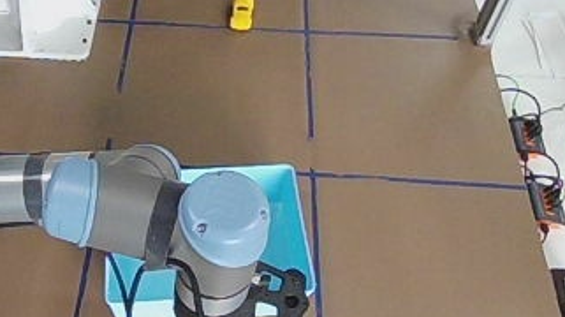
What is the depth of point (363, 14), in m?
1.503
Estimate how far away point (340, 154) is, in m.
1.266
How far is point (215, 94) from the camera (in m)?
1.356
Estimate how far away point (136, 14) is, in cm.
149.8
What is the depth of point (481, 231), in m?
1.163
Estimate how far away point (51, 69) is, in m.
1.396
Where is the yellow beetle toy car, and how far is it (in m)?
(243, 4), 1.464 m
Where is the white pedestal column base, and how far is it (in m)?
(32, 0), 1.371 m
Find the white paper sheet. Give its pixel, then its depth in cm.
(560, 51), 156.3 cm
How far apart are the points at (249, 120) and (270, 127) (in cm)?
4.5
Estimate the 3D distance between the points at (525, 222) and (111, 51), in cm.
89.4
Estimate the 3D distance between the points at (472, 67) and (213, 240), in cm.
110.4
